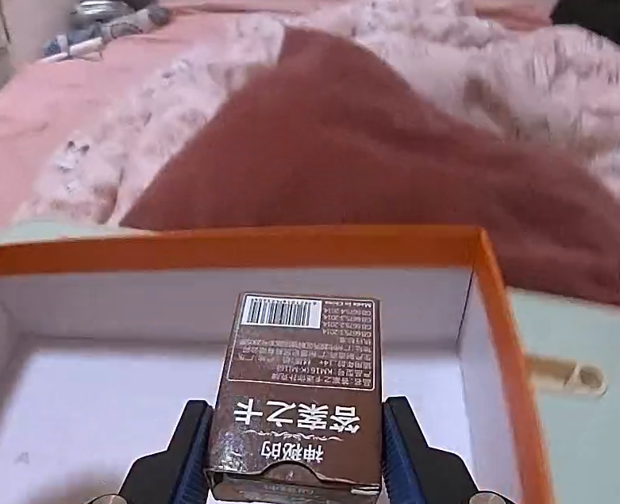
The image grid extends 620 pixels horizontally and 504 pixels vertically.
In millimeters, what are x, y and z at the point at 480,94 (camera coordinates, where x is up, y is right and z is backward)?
(166, 177, -470)

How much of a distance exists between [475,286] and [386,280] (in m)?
0.04

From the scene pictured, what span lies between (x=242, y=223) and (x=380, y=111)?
0.12 metres

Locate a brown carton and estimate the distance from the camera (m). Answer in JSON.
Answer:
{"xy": [300, 406], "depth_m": 0.110}

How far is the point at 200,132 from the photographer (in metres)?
0.36

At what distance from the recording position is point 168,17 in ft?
4.14

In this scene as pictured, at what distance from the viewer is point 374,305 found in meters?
0.14

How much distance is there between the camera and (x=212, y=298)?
211 mm

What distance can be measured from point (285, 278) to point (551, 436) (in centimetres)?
13.2

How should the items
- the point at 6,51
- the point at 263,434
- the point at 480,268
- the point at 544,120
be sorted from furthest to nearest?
the point at 6,51 > the point at 544,120 > the point at 480,268 > the point at 263,434

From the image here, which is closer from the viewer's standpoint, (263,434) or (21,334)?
(263,434)

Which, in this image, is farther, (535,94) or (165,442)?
(535,94)

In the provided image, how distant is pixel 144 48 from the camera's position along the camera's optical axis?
1.13 metres

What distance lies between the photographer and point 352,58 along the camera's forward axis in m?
0.38

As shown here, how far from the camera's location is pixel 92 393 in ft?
0.69

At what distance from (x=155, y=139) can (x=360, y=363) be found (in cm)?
52.6

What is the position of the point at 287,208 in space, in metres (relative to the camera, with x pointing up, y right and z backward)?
(0.025, -0.013, -0.283)

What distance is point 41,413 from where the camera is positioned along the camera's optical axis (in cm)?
20.2
